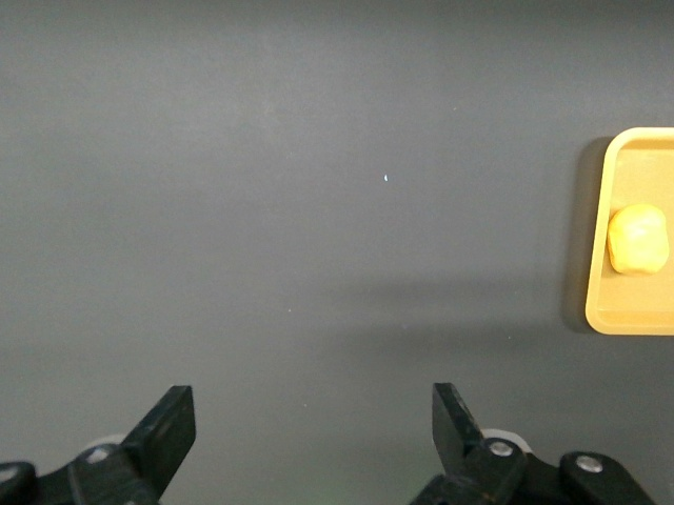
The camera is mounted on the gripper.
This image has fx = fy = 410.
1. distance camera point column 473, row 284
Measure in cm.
Approximately 55.6 centimeters
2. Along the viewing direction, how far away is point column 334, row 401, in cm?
Approximately 59.1 centimeters
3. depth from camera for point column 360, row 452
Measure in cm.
Approximately 60.6 centimeters
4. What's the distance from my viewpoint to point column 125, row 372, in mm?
Approximately 587 millimeters
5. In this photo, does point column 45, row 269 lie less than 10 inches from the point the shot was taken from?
No
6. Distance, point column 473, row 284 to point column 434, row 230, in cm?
Approximately 9.3 centimeters
